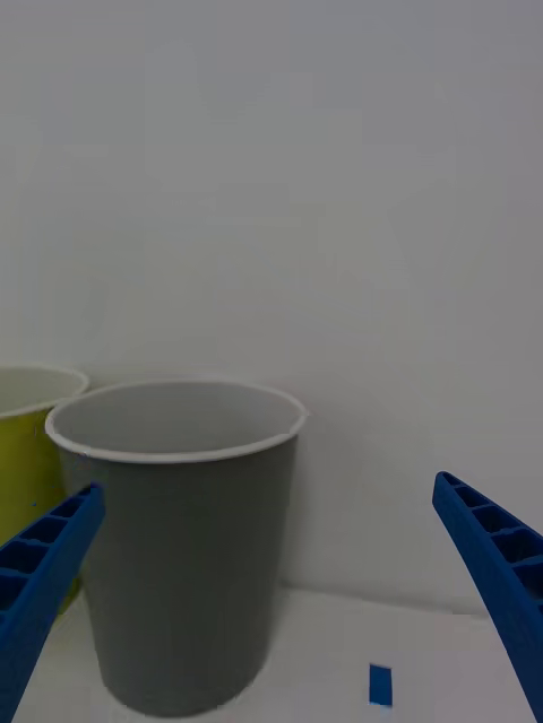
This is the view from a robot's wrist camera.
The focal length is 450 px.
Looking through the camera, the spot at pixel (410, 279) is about 16.2in away.
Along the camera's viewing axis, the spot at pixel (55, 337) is 19.7in out.
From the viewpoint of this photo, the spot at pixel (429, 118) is 15.1in away.
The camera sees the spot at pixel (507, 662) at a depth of 15.9in.
